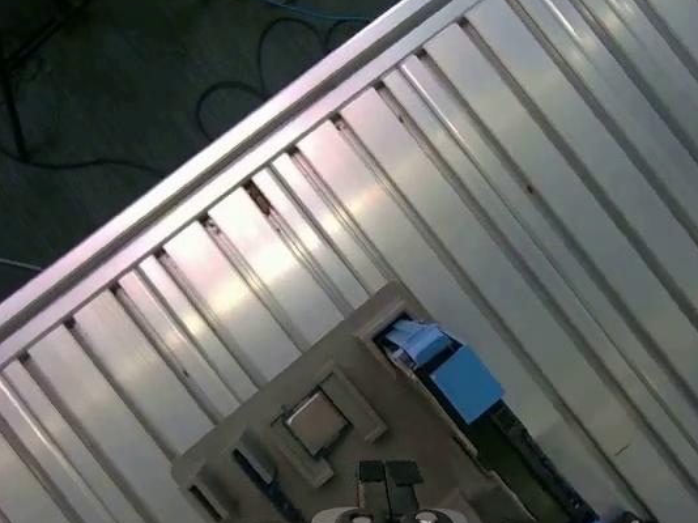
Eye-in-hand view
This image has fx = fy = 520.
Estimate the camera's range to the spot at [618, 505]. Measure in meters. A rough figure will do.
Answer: approx. 0.37 meters
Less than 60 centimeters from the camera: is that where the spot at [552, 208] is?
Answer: yes
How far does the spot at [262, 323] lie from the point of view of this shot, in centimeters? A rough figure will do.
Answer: approx. 37 centimeters
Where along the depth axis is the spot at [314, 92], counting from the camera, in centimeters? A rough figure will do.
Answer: approx. 38 centimeters
